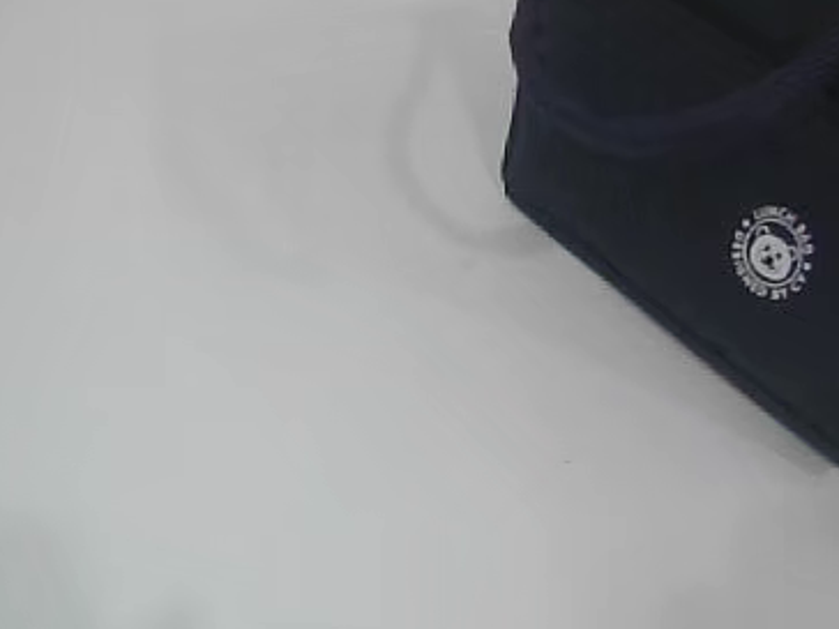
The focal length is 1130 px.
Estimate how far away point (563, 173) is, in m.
0.49
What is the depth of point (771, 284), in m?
0.42
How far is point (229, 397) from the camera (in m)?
0.47
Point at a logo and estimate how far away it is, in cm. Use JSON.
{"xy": [771, 243], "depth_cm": 41.3}
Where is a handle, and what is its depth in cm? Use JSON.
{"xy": [628, 134], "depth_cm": 37.7}
